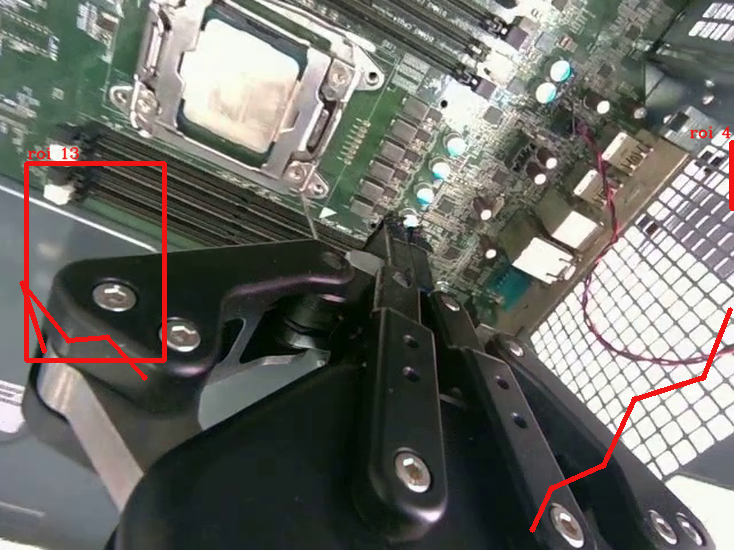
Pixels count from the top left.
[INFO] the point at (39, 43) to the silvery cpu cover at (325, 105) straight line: 11.9 cm.
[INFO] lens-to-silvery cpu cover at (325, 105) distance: 19.2 cm.
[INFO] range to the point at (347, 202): 22.0 cm.
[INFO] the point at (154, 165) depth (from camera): 21.1 cm.
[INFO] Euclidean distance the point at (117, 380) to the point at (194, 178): 16.4 cm.
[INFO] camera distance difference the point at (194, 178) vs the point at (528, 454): 13.7 cm.
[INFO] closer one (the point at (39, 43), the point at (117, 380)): The point at (117, 380).
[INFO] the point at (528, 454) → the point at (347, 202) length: 16.2 cm.
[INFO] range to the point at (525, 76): 18.7 cm.
